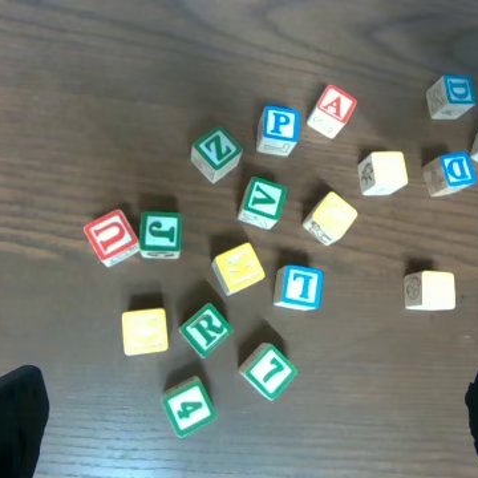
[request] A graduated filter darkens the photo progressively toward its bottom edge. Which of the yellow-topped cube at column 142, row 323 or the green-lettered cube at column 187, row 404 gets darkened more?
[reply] the green-lettered cube
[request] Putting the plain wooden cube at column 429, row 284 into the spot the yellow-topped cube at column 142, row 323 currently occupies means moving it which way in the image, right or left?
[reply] left
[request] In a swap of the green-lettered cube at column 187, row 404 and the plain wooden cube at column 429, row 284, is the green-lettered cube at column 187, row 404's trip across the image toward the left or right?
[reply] right
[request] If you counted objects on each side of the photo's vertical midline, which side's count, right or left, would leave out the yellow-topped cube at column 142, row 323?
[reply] right
